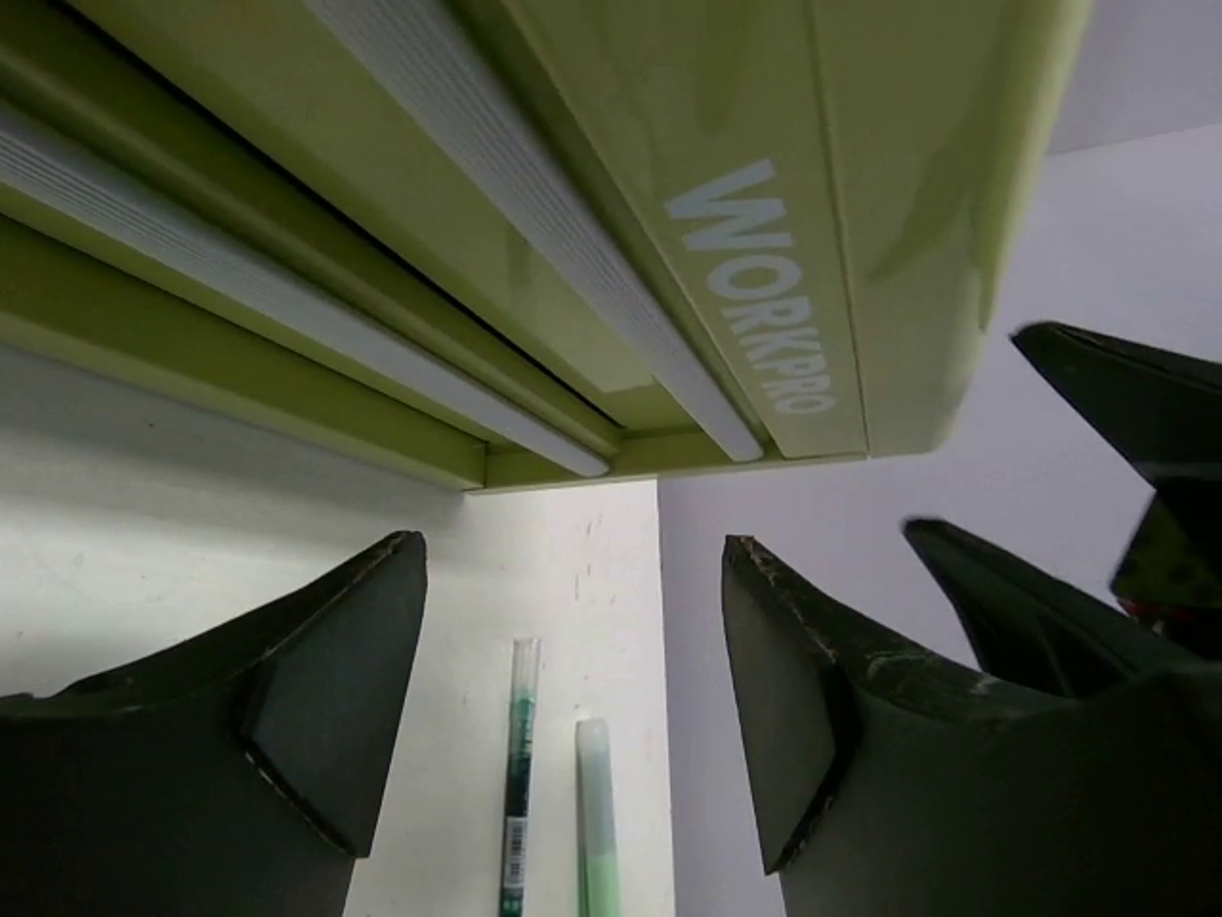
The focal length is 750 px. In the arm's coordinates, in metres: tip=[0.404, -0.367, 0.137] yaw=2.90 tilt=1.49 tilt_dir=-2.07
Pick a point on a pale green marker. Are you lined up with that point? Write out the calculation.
Pale green marker: pixel (600, 864)
Spot straight below the gripper: (123, 592)
Offset right in the image ≈ 0.317 m
Offset up in the image ≈ -0.083 m
Image right, in the arm's axes = (cos(yaw), sin(yaw)) = (cos(2.90), sin(2.90)) = (-0.971, 0.239)
Image up, in the arm's axes = (-sin(yaw), cos(yaw)) = (-0.239, -0.971)
Move = offset right × image right + offset up × image up = 0.317 × (-0.971, 0.239) + (-0.083) × (-0.239, -0.971) = (-0.288, 0.156) m
Goal = tip + move = (0.404, -0.367) + (-0.288, 0.156) = (0.116, -0.211) m
Length of the move = √((-0.288)² + 0.156²) = 0.328 m
Lined up (within 0.02 m)? 0.328 ≥ 0.02, so no
